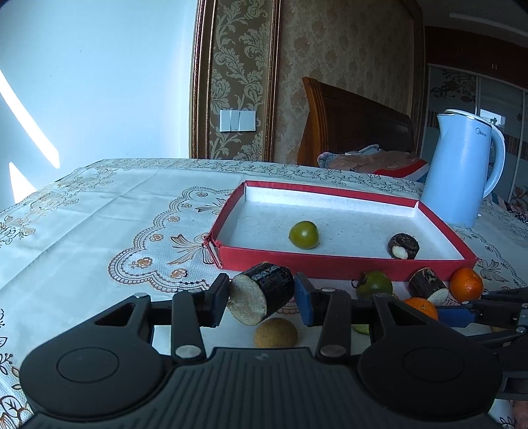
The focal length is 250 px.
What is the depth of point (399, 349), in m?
0.05
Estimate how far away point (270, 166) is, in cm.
63.9
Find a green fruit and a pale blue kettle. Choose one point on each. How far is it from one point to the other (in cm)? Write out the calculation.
Green fruit: pixel (303, 236), depth ≈ 27.3 cm
Pale blue kettle: pixel (455, 188), depth ≈ 37.9 cm
Difference in the image plane ≈ 35.0 cm
Depth difference = 37.9 - 27.3 = 10.6 cm
Straight-line distance = √(difference in the image plane² + depth difference²) = √(35.0² + 10.6²) = 36.6 cm
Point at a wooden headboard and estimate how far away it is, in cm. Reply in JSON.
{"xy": [345, 121], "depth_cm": 134.1}
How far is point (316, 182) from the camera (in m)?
0.52
